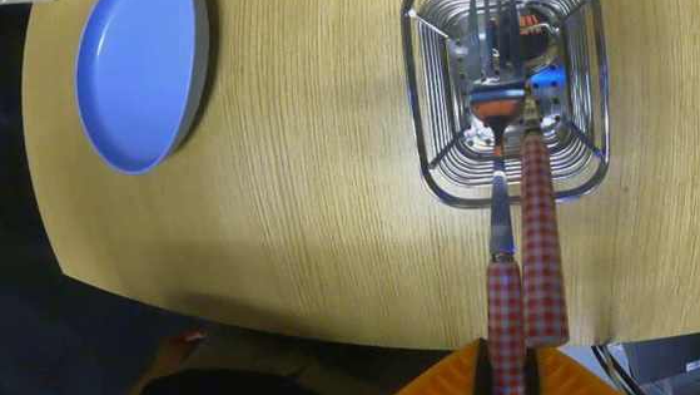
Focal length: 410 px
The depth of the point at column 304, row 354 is 35.9 cm.
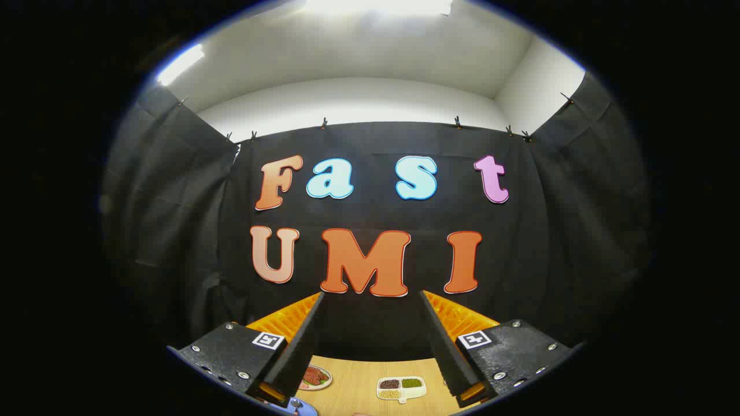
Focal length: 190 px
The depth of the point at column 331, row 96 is 135.9 cm.
